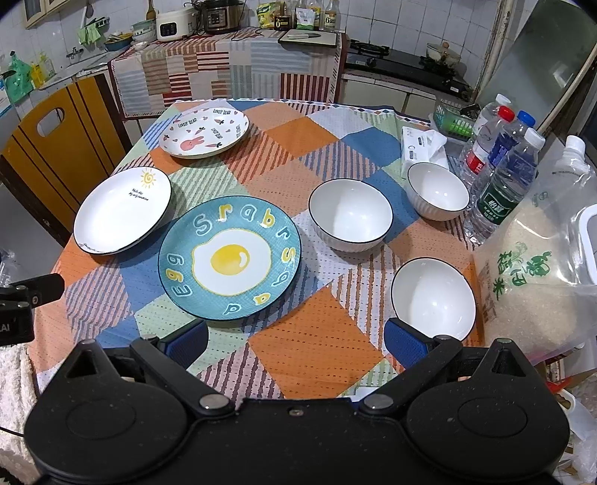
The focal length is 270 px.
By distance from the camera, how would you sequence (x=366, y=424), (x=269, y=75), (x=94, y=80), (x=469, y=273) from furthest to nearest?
(x=269, y=75) → (x=94, y=80) → (x=469, y=273) → (x=366, y=424)

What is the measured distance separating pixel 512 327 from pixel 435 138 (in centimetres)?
37.5

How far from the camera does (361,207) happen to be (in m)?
0.412

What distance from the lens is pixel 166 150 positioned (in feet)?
1.591

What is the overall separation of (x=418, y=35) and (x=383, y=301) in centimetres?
173.5

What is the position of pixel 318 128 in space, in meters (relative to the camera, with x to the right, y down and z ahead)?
(0.053, -0.296, 0.581)

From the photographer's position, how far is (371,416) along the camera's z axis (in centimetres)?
5.3

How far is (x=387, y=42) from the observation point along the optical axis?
124.5 cm

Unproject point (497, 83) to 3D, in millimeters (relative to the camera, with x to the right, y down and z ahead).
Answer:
(813, -703, 721)

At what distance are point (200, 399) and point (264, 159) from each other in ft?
1.679

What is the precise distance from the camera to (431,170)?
441 millimetres

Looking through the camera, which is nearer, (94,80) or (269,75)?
(94,80)

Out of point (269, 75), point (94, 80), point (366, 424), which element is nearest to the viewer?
point (366, 424)

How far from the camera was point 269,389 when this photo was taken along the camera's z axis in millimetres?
294

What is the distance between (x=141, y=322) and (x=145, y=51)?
5.222 ft

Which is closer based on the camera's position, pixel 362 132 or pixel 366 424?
pixel 366 424

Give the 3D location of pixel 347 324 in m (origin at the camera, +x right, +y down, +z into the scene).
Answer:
(0.067, 0.083, 0.342)

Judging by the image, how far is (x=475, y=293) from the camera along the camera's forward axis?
0.359 m

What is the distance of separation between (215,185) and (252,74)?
1.093 metres

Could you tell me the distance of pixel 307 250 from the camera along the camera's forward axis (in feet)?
1.320

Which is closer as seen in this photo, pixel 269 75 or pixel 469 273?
pixel 469 273

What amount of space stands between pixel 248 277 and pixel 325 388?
175 millimetres

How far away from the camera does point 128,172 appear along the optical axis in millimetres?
452
